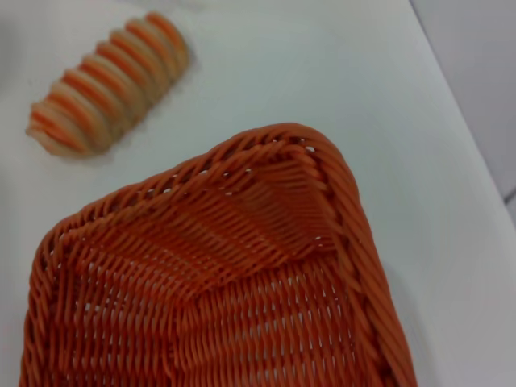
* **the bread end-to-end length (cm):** 13.8
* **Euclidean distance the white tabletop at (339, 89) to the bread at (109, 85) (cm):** 18.8
